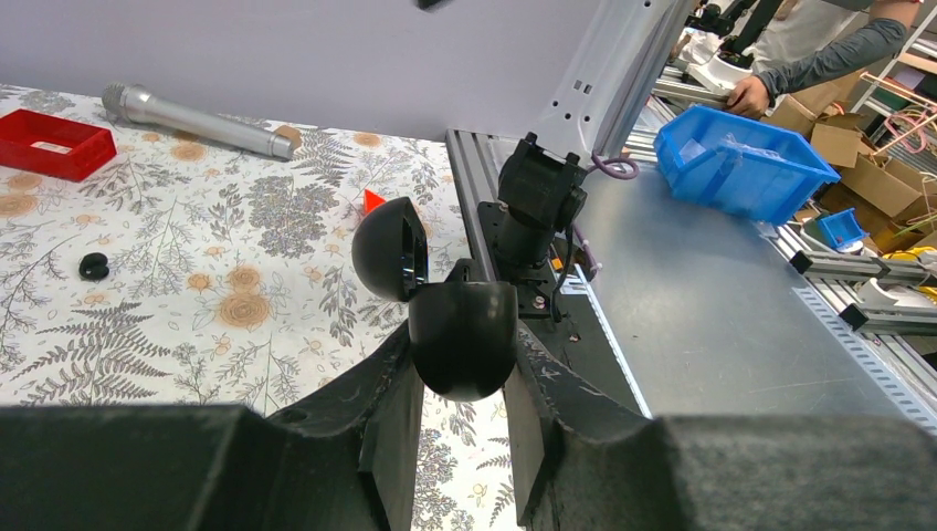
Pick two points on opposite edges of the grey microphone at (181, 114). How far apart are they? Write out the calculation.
Physical size ≈ 23.0 cm
Edge pixels: (103, 95), (291, 141)
Size in pixels = √((291 − 103)² + (141 − 95)²) = 194 px
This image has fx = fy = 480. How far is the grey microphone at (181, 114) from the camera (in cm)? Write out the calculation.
Depth = focal length × physical size ÷ size in pixels = 480 × 23.0 ÷ 194 = 56.9 cm
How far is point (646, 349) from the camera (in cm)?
51.5
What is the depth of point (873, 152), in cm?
283.5
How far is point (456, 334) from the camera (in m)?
0.095
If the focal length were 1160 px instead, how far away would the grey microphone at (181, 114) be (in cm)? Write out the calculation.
Depth = focal length × physical size ÷ size in pixels = 1160 × 23.0 ÷ 194 = 137.5 cm
